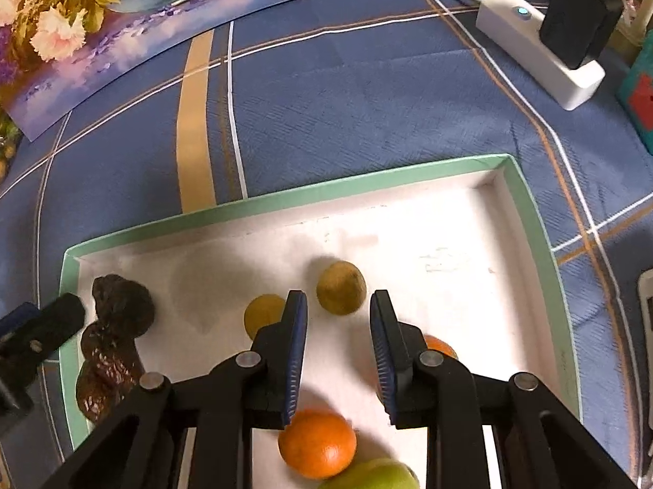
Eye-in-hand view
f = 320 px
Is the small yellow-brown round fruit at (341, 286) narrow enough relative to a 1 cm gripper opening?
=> No
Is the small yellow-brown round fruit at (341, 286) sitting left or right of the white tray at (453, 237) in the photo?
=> left
